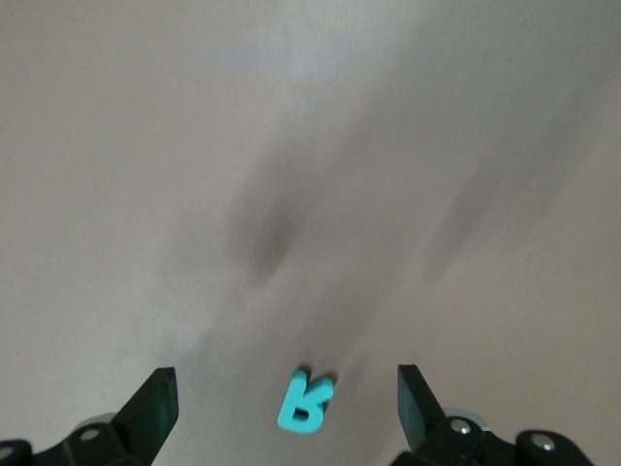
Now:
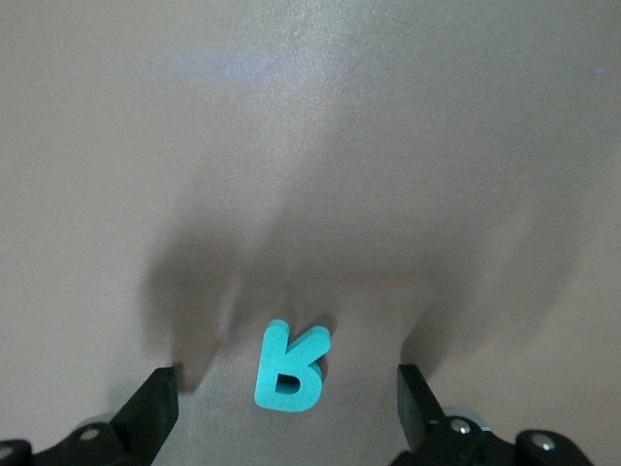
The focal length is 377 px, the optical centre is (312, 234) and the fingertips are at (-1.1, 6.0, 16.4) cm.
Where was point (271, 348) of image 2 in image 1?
[293, 391]
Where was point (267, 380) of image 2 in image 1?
[287, 411]
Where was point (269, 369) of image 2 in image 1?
[290, 405]
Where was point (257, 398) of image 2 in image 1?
[279, 421]
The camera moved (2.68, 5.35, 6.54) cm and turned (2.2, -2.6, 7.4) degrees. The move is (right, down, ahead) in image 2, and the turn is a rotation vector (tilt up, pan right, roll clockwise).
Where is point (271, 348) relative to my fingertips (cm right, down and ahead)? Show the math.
In image 1: (293, 391)
Lens distortion: small
Without the rotation = (293, 391) rotated by (-2.2, 2.6, -7.4) degrees = (332, 408)
Parallax in x = 332 − 271 = 61 px
Pixels from centre = 332 − 312 = 20 px
Depth = (focal length × move right − pixels from centre × move ahead) / parallax = (377 × 2.68 − 20 × 6.54) / 61 = (1010.36 − 130.8) / 61 = 879.56 / 61 = 14.4 cm
Right of the camera = (x − centre x) × depth / focal length = (271 − 312) × 14.4 / 377 = -1.6 cm
Down from the camera = (y − centre y) × depth / focal length = (348 − 234) × 14.4 / 377 = 4.4 cm
From the fingertips = (right, down, depth) − fingertips = (-1.6, 4.4, 14.4) − (-1.1, 6.0, 16.4) = (-0.5, -1.6, -2.0) cm
Between the fingers? no
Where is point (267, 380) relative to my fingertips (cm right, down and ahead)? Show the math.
In image 1: (287, 411)
Lens distortion: small
Without the rotation = (287, 411) rotated by (-2.2, 2.6, -7.4) degrees = (328, 430)
Parallax in x = 328 − 267 = 61 px
Pixels from centre = 328 − 312 = 16 px
Depth = (focal length × move right − pixels from centre × move ahead) / parallax = (377 × 2.68 − 16 × 6.54) / 61 = (1010.36 − 104.64) / 61 = 905.72 / 61 = 14.8 cm
Right of the camera = (x − centre x) × depth / focal length = (267 − 312) × 14.8 / 377 = -1.8 cm
Down from the camera = (y − centre y) × depth / focal length = (380 − 234) × 14.8 / 377 = 5.7 cm
From the fingertips = (right, down, depth) − fingertips = (-1.8, 5.7, 14.8) − (-1.1, 6.0, 16.4) = (-0.7, -0.3, -1.6) cm
Between the fingers? yes
